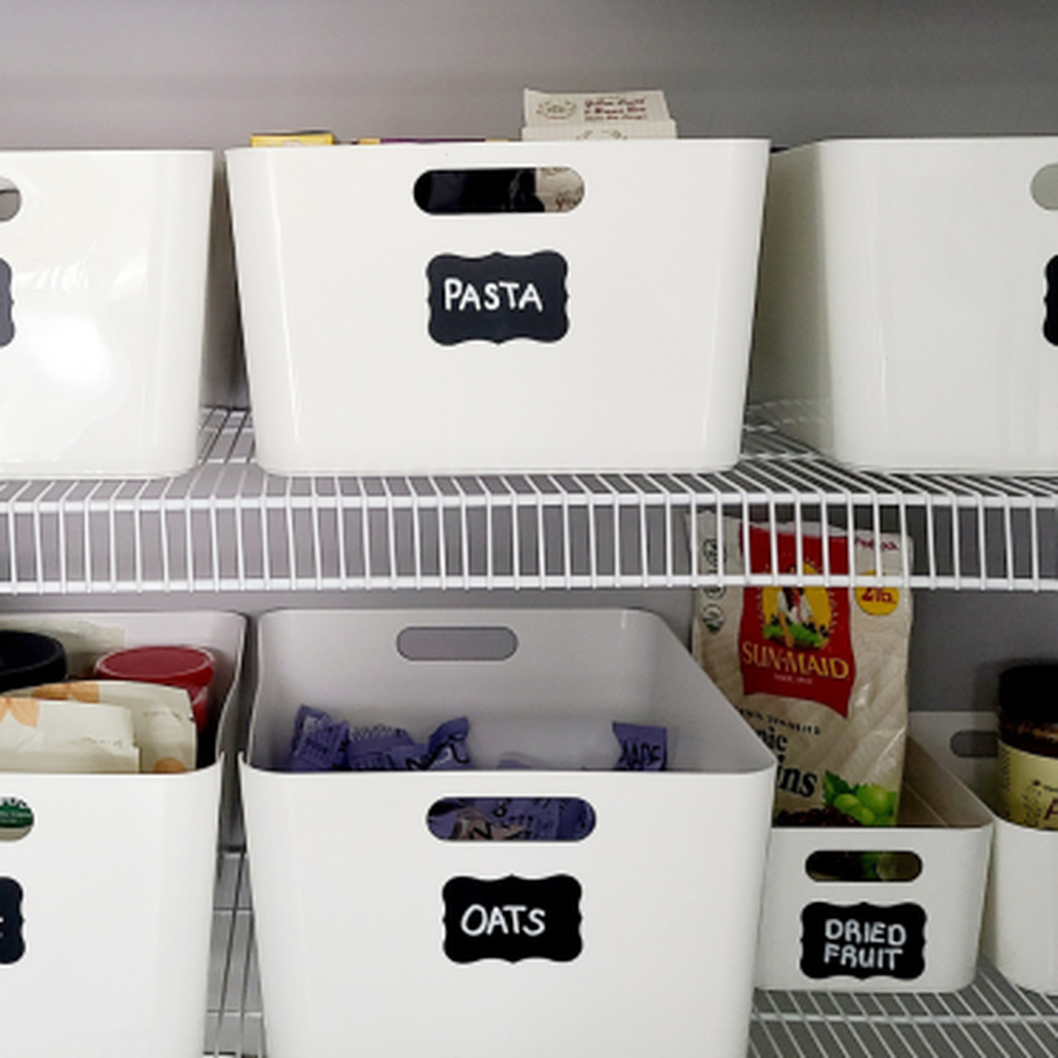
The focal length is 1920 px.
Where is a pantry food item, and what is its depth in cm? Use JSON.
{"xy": [812, 662], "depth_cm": 101.8}
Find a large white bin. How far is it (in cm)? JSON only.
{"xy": [55, 880], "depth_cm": 83.5}
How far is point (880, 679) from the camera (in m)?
1.00
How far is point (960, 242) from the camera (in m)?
0.81
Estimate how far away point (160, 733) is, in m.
0.92
